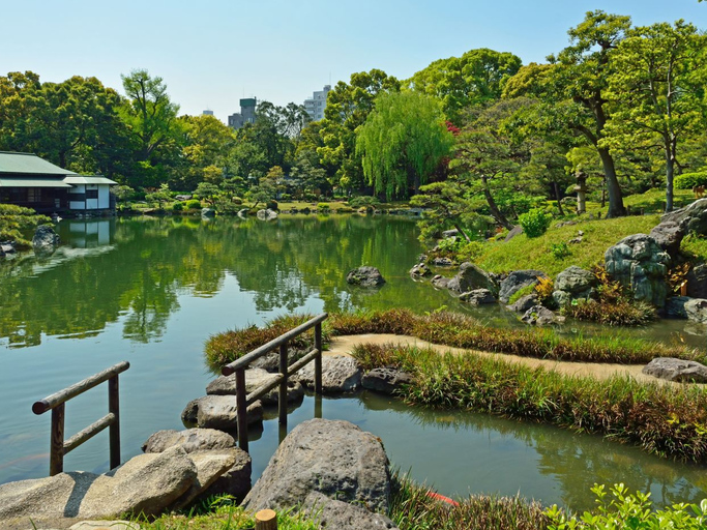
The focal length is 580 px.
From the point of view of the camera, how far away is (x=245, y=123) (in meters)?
60.4

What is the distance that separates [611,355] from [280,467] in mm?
5927

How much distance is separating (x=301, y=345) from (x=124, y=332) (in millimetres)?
4538

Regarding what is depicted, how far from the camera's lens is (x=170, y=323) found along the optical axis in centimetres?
1267

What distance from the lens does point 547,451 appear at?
6.13 m

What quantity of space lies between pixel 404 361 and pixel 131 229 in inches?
1165

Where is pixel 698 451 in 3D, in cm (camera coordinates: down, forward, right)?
(187, 567, 344)

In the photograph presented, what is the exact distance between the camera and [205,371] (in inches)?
364

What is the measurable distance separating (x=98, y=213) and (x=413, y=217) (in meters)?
22.5

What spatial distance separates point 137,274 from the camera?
19221 millimetres

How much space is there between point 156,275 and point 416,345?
12.3m

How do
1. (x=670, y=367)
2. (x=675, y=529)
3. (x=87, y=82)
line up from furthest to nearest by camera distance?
(x=87, y=82) → (x=670, y=367) → (x=675, y=529)

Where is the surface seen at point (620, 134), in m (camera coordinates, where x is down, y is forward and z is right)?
(-3.81, 16.57, 7.77)

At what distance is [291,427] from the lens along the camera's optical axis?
7.09 m

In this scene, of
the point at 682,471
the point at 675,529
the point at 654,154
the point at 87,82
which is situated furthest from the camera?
the point at 87,82

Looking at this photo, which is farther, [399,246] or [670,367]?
[399,246]

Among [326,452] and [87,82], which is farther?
[87,82]

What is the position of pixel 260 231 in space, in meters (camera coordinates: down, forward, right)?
(-1.97, 33.90, -5.43)

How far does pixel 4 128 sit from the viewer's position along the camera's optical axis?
43.6 metres

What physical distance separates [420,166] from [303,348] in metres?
33.1

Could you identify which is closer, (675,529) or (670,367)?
(675,529)

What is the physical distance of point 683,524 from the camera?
8.12ft

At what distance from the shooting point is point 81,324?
41.0ft
